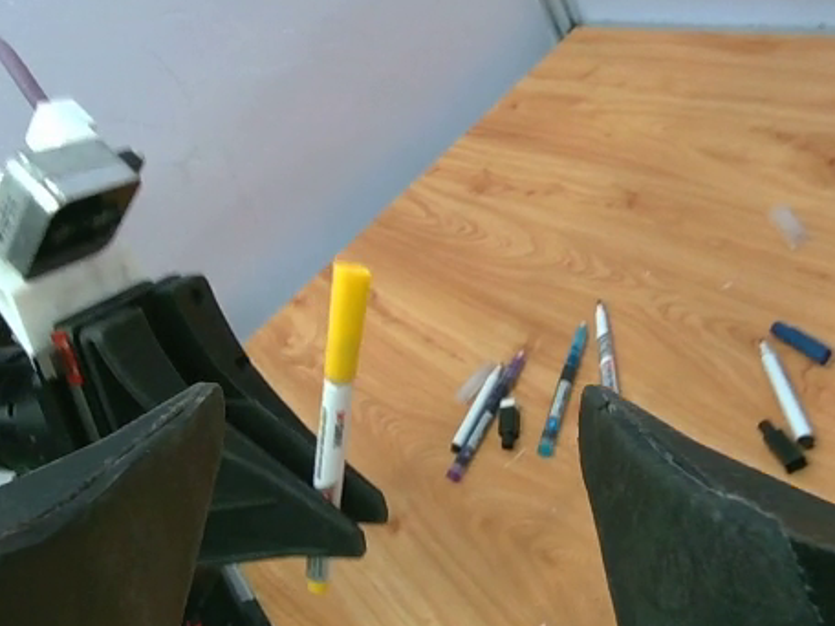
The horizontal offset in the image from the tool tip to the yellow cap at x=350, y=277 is 10 mm left.
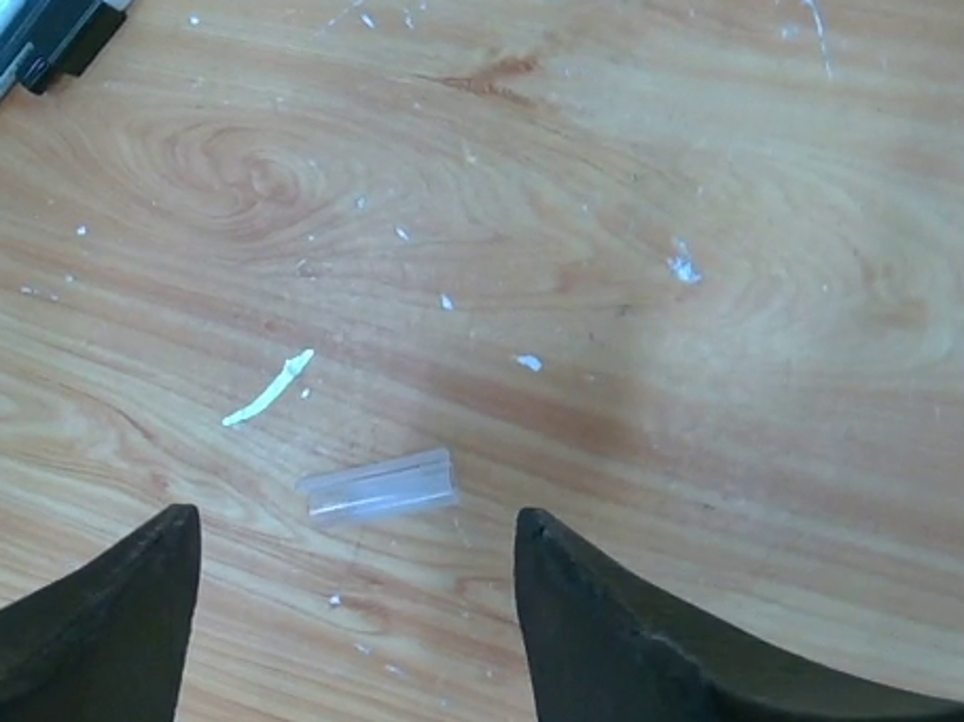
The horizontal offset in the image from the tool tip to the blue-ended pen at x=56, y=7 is 77 mm left.
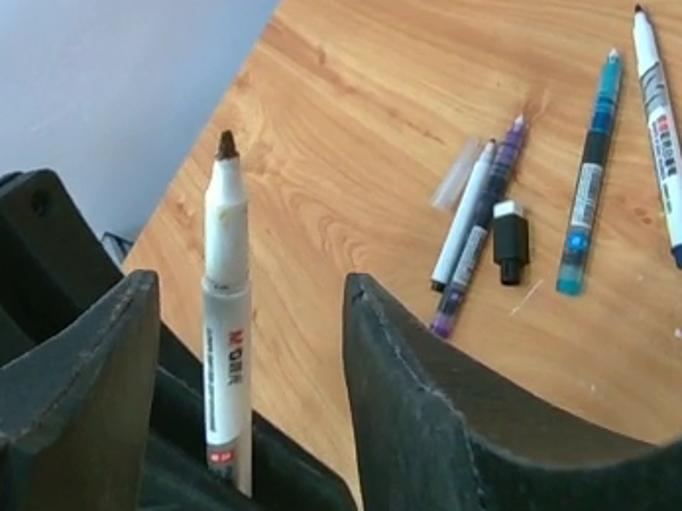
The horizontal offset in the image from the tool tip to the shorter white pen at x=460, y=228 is 110 mm right.
